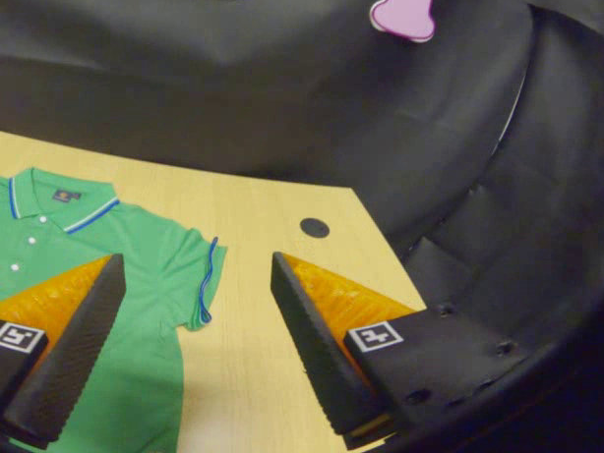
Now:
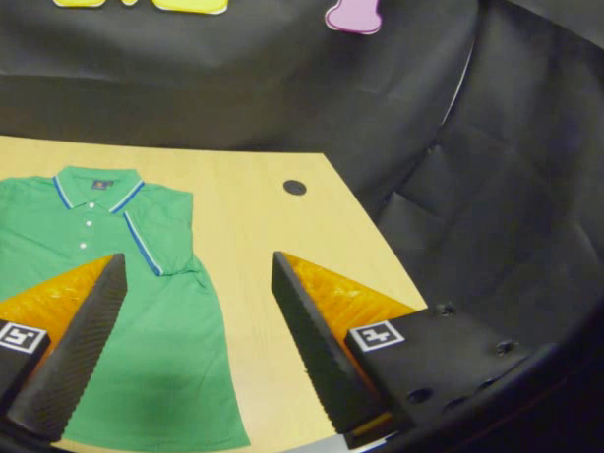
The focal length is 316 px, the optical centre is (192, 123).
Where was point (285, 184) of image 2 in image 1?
[303, 222]
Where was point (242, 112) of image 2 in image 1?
[257, 126]
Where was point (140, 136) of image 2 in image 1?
[127, 144]
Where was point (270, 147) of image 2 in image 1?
[287, 176]
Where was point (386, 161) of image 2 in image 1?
[423, 203]
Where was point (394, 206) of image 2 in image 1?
[422, 252]
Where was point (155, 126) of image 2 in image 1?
[147, 133]
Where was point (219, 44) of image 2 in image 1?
[235, 35]
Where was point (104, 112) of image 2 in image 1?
[87, 109]
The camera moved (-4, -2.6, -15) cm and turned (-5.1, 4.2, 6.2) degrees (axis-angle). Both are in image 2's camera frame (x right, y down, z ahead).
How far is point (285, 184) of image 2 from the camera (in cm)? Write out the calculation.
Match in image 1: (303, 222)
Lens distortion: too large to triangulate
Depth ≈ 66.9 cm
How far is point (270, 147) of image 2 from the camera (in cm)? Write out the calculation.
Match in image 1: (287, 176)
Lens distortion: too large to triangulate
Depth ≈ 77.7 cm
